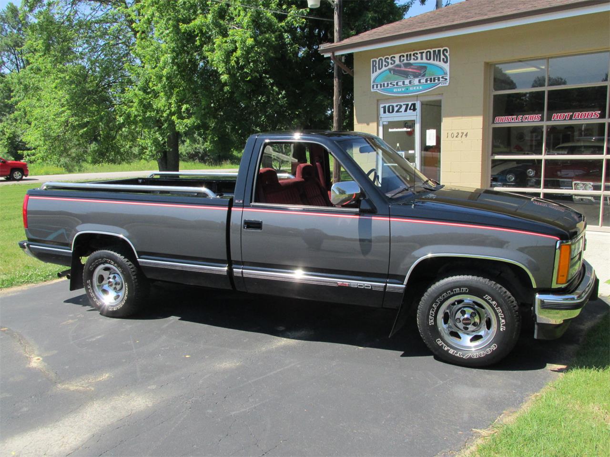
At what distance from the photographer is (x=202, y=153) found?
5809 centimetres

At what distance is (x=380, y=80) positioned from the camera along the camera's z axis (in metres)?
10.7

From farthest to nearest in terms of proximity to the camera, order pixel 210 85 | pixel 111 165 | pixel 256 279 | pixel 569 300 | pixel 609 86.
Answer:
1. pixel 111 165
2. pixel 210 85
3. pixel 609 86
4. pixel 256 279
5. pixel 569 300

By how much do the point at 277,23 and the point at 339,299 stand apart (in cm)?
1277

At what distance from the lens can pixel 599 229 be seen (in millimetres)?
8703

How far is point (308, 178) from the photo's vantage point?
5.46 meters

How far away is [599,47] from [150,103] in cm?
1501

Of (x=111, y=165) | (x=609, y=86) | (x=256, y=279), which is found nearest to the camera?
(x=256, y=279)

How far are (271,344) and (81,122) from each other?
1893 centimetres

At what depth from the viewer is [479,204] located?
4195 millimetres

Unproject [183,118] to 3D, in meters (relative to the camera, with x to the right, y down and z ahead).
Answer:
(-4.33, -3.93, 17.28)

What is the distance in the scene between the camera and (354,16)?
53.5 ft

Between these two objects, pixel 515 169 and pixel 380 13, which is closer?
pixel 515 169

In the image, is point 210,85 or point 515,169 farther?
point 210,85

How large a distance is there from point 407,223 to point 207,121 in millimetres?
13214

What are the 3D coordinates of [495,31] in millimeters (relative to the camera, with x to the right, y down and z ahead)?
(3582, -3698, 9094)

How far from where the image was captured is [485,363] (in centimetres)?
404

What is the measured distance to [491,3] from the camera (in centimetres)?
983

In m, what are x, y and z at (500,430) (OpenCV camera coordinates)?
(1.27, 1.32, 3.16)

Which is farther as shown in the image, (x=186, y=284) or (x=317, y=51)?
(x=317, y=51)

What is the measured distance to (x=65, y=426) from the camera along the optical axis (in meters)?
3.42

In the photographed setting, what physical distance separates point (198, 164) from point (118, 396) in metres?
52.2

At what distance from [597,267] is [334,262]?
4.38 meters
